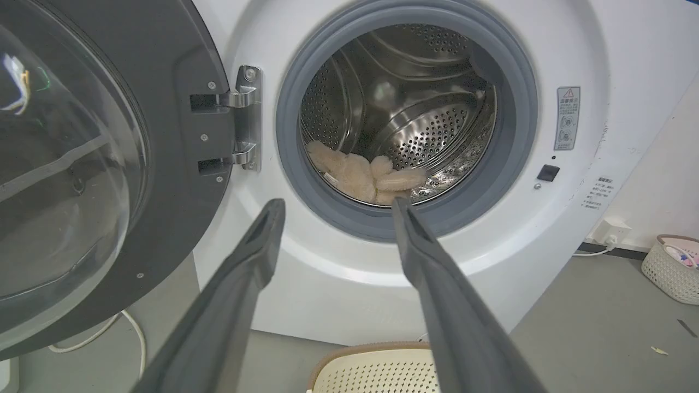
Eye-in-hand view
Is the spot at (52, 325) less than 50 cm out from the lens?
yes
Taking 30 cm as the threshold, is the basket at pixel (377, 368) beyond it from the camera?
yes
From where this photo was taken, how far away is the spot at (513, 298)? (Unit: centimetres) Just the number.
45.1
